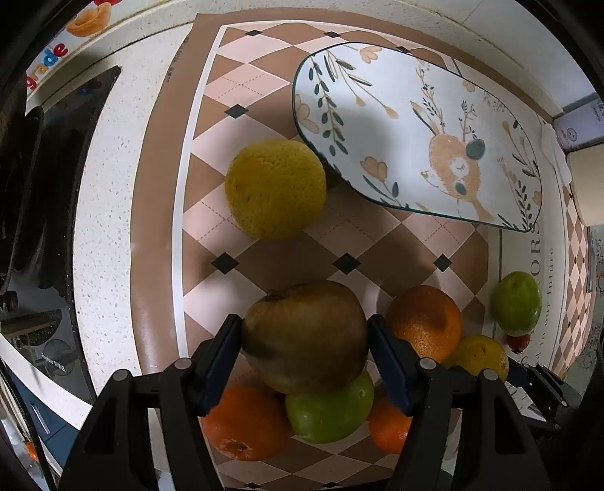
Question: How do the oval deer-print plate seen at [415, 128] and the spot at [248, 178] compare, which is closer to the camera? Reply in plain English.
Answer: Checking the oval deer-print plate seen at [415, 128] against the spot at [248, 178], the one with less depth is the spot at [248, 178].

Question: How do the spot at [416, 190] and the yellow lemon seen at [275, 189] compare, which is closer to the camera? Reply in plain English.
Answer: Checking the spot at [416, 190] against the yellow lemon seen at [275, 189], the one with less depth is the yellow lemon seen at [275, 189].

Question: How do the spot at [305, 431] and the spot at [469, 264] compare, which is closer to the camera? Reply in plain English.
Answer: Checking the spot at [305, 431] against the spot at [469, 264], the one with less depth is the spot at [305, 431].

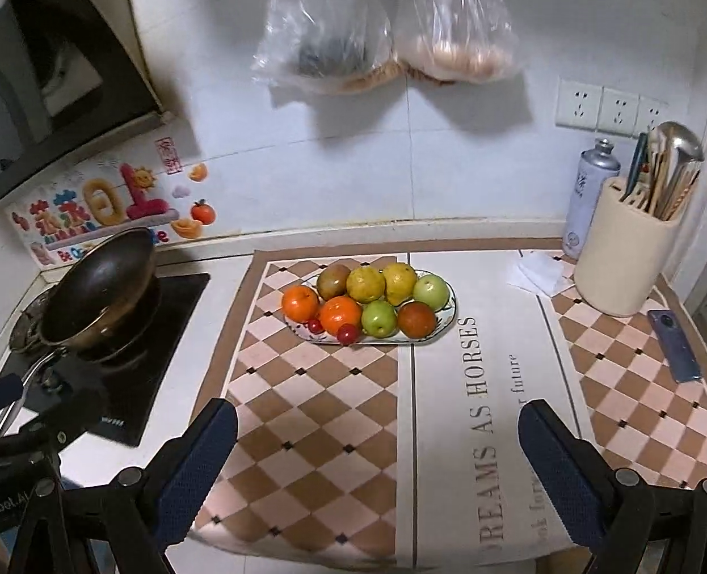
Question: How do the wok seen at [101, 286] and the utensil holder seen at [621, 264] compare, which is closer to the camera? Reply in plain English.
Answer: Checking the wok seen at [101, 286] against the utensil holder seen at [621, 264], the one with less depth is the utensil holder.

Question: How do the spot at [500, 473] and the fruit plate seen at [445, 317] compare, which is closer to the camera? Reply in plain English.
Answer: Checking the spot at [500, 473] against the fruit plate seen at [445, 317], the one with less depth is the spot at [500, 473].

Question: How do the spot at [463, 42] and the spot at [535, 156] compare, which is closer to the camera? Reply in plain English.
Answer: Checking the spot at [463, 42] against the spot at [535, 156], the one with less depth is the spot at [463, 42].

